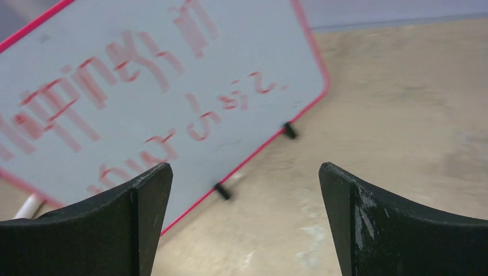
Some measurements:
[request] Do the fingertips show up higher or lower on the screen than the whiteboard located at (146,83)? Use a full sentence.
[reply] In the picture, the fingertips appear lower than the whiteboard located at (146,83).
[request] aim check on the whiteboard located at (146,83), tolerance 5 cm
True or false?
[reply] False.
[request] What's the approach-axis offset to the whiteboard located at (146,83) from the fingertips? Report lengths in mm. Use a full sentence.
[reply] The remaining forward travel before the fingers are even with the whiteboard located at (146,83) is 177 mm.
